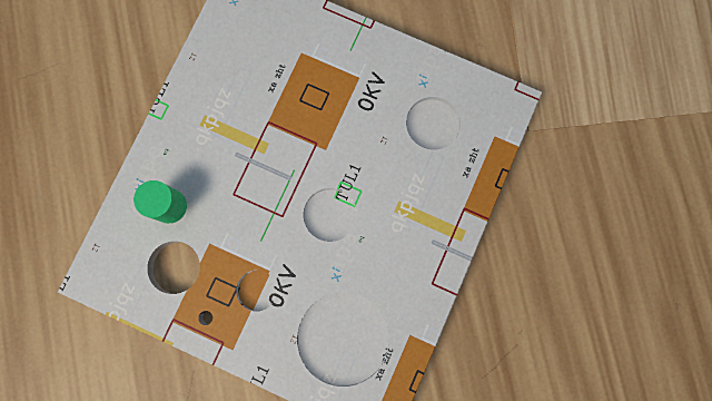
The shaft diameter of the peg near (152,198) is 1.9 centimetres.
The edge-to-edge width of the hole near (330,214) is 2.9 centimetres.
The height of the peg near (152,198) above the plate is 2.8 centimetres.
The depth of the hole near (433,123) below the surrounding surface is 0.6 centimetres.
